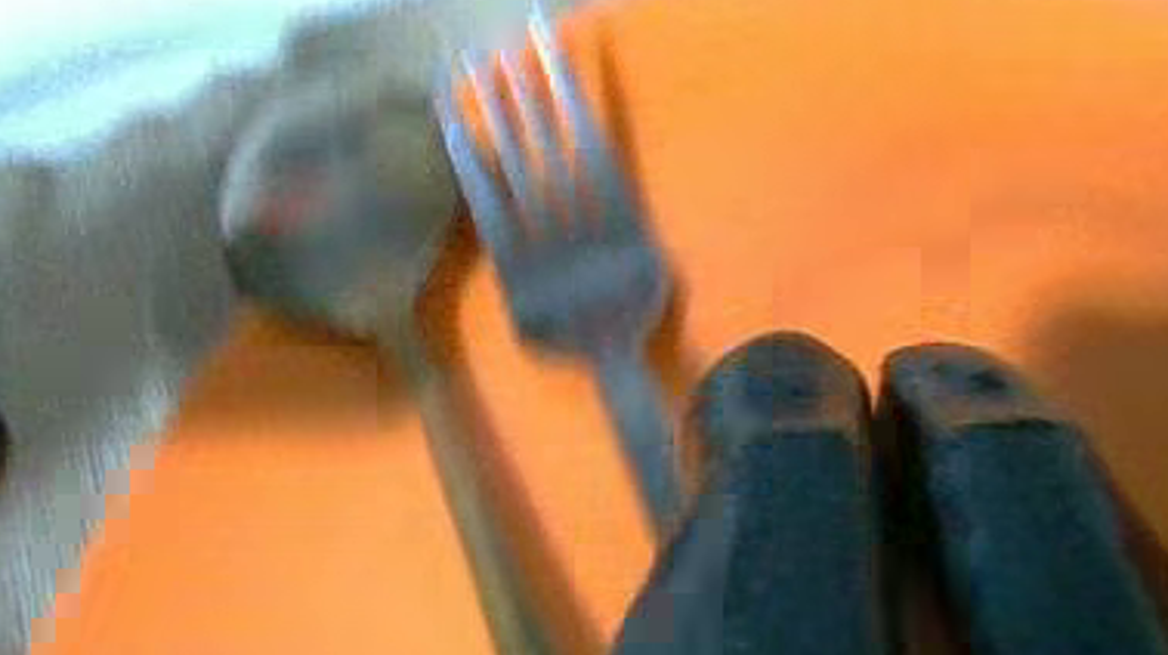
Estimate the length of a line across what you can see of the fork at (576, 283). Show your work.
Real size ~ 2.4 cm
Edge pixels: (509, 309), (662, 250)
Size in the image = sqrt((662 - 509)**2 + (309 - 250)**2) = 164 px
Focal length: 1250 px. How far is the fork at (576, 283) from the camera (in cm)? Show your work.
Depth = focal length * real size / size in the image = 1250 * 2.4 / 164 = 18.3 cm
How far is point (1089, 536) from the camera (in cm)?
6.7
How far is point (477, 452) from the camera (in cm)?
16.8
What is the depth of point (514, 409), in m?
0.171
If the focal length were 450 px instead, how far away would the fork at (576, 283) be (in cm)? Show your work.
Depth = focal length * real size / size in the image = 450 * 2.4 / 164 = 6.6 cm
